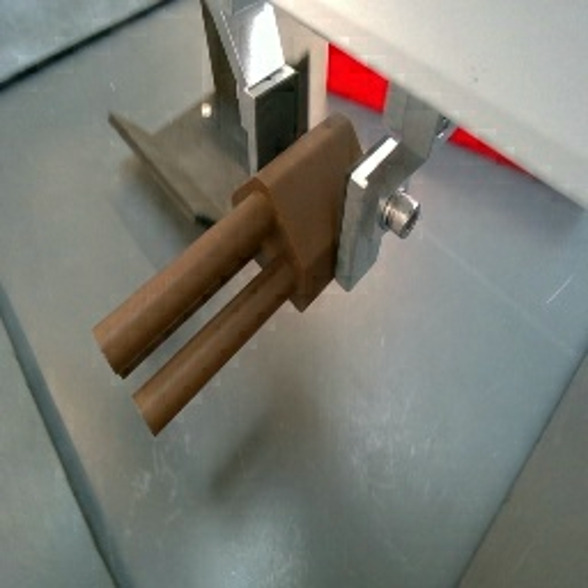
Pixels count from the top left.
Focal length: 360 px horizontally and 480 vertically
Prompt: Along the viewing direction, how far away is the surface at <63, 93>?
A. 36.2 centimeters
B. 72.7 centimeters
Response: A. 36.2 centimeters

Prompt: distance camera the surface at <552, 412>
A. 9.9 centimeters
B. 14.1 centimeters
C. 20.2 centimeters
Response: C. 20.2 centimeters

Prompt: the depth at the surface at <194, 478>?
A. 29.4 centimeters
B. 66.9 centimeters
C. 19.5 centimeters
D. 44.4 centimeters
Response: C. 19.5 centimeters

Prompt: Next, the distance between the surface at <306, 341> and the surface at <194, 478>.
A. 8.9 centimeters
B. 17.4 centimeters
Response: A. 8.9 centimeters

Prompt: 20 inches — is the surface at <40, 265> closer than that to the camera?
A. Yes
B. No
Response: A. Yes

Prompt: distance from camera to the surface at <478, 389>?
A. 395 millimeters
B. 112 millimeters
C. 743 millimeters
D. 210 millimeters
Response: D. 210 millimeters

